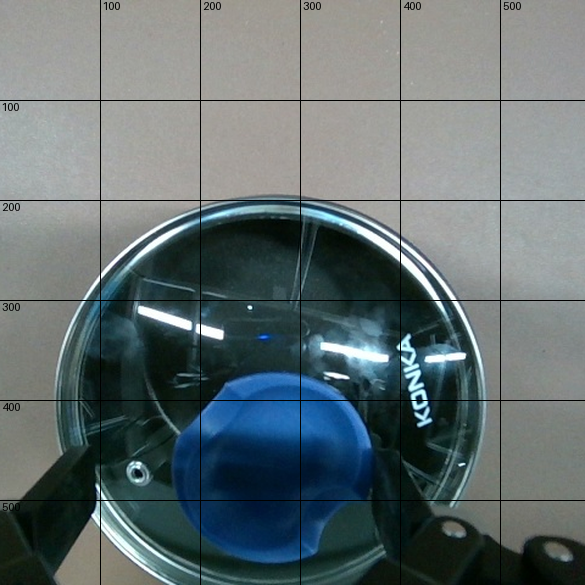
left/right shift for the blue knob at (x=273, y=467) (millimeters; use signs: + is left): -13
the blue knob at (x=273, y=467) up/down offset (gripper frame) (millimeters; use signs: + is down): -13
